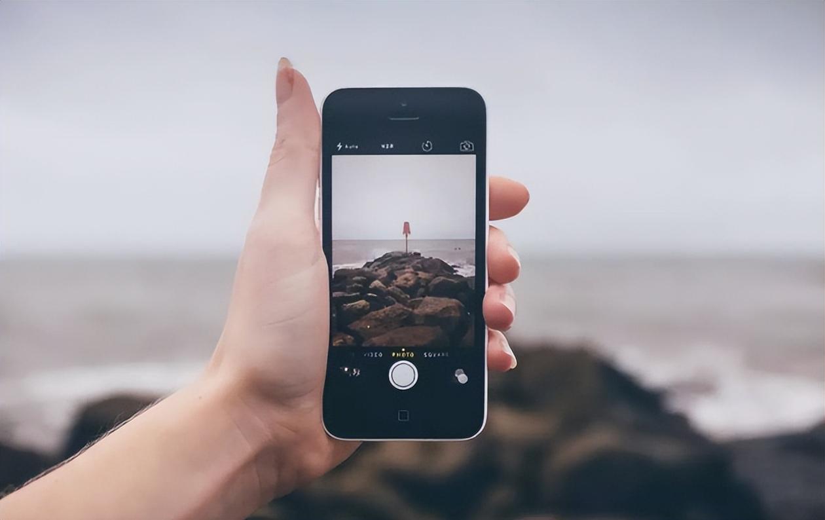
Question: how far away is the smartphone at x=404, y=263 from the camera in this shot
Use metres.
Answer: approx. 0.334 m

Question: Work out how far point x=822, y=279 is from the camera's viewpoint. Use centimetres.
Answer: approx. 38.0 cm

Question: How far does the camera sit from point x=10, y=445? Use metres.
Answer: approx. 0.381 m

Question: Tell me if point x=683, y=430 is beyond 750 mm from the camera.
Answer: nope

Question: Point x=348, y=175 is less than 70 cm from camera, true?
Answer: yep

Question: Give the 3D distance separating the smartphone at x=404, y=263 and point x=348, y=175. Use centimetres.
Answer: approx. 3.7 cm

